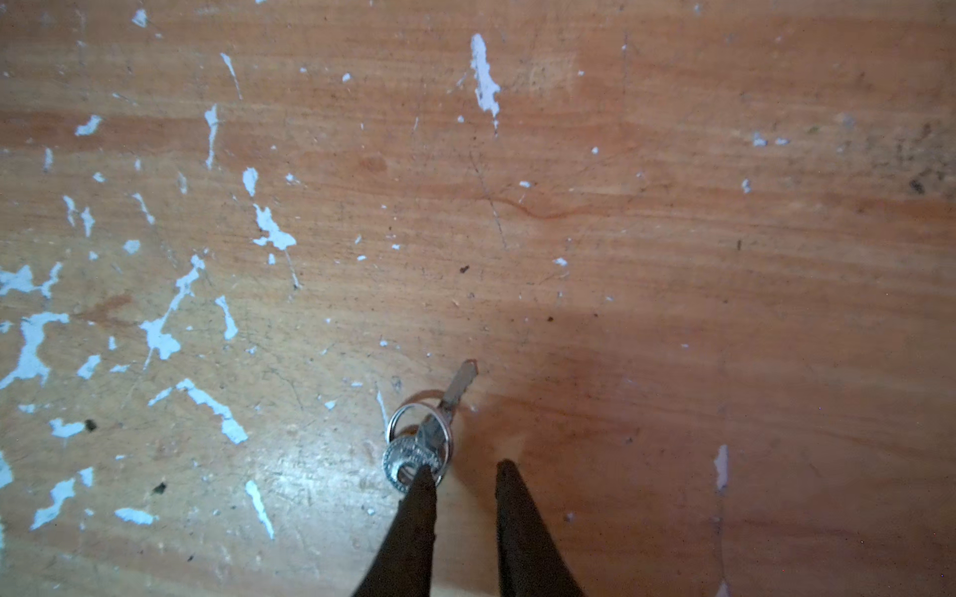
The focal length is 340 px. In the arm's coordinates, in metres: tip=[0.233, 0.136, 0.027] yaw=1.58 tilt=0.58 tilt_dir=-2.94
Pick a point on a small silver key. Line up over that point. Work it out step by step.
Small silver key: at (423, 444)
Going straight down, the gripper lands at: (467, 459)
Gap right in the image ≈ -0.013 m
Gap up in the image ≈ 0.005 m
Image right, in the arm's axes = (cos(yaw), sin(yaw)) = (cos(1.58), sin(1.58)) = (-0.009, 1.000)
Image up, in the arm's axes = (-sin(yaw), cos(yaw)) = (-1.000, -0.009)
Move = gap right × image right + gap up × image up = -0.013 × (-0.009, 1.000) + 0.005 × (-1.000, -0.009) = (-0.005, -0.013) m
Goal = tip + move = (0.233, 0.136) + (-0.005, -0.013) = (0.228, 0.123) m
Length of the move = √((-0.005)² + (-0.013)²) = 0.014 m
Already lined up (within 0.02 m)? 0.014 < 0.02, so yes
